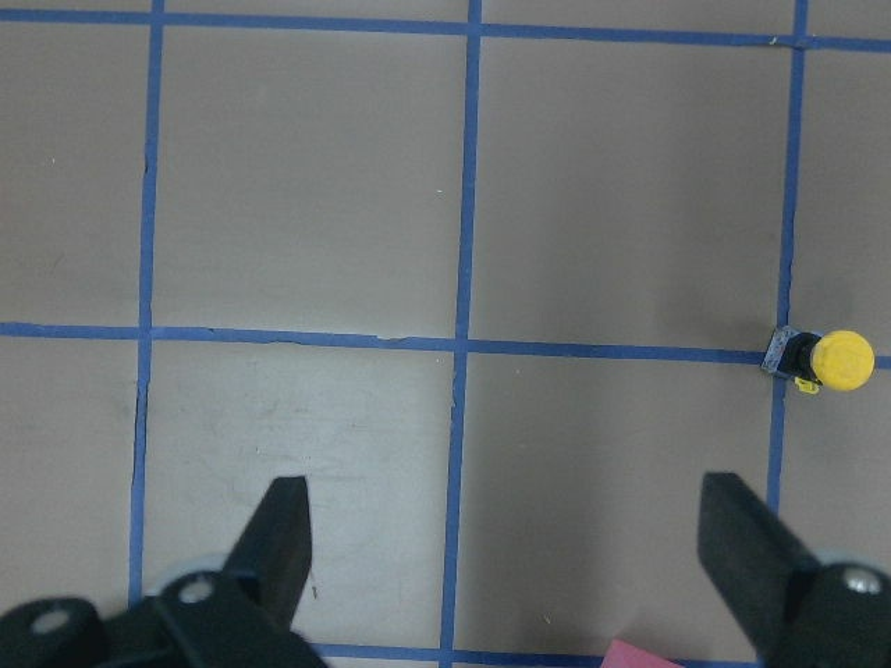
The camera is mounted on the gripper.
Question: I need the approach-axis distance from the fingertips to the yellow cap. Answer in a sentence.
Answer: The yellow cap lies ahead of the gripper tips, along the gripper axis, by 9.9 inches.

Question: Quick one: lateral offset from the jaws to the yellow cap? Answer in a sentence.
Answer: The left/right displacement of the yellow cap relative to the tool tip is 8.8 inches to the right.

